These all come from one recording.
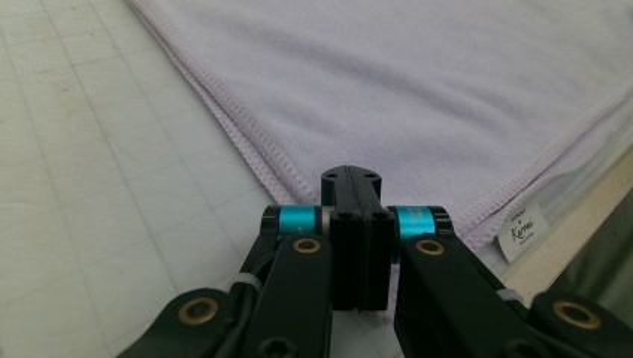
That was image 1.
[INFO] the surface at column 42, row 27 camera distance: 6 inches.
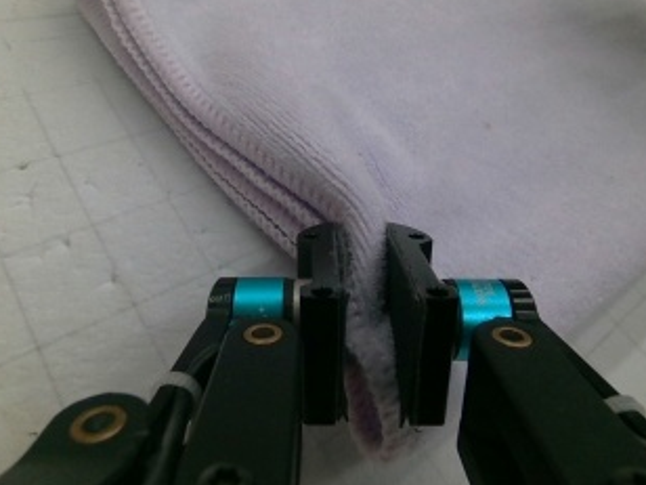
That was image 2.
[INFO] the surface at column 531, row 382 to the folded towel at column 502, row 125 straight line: 5 inches.
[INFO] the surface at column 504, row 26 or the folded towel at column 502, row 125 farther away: The surface at column 504, row 26.
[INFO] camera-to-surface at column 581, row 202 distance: 6 inches.
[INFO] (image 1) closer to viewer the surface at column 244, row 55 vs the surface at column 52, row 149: The surface at column 52, row 149.
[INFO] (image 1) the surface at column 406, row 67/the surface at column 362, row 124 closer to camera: The surface at column 362, row 124.
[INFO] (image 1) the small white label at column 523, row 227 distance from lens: 5 inches.
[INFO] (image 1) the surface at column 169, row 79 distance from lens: 6 inches.
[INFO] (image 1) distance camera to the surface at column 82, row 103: 5 inches.
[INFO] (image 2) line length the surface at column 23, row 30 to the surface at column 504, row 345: 6 inches.
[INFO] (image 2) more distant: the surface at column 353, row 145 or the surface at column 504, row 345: The surface at column 353, row 145.
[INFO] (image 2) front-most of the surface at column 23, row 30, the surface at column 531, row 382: The surface at column 531, row 382.
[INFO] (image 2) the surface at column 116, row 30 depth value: 5 inches.
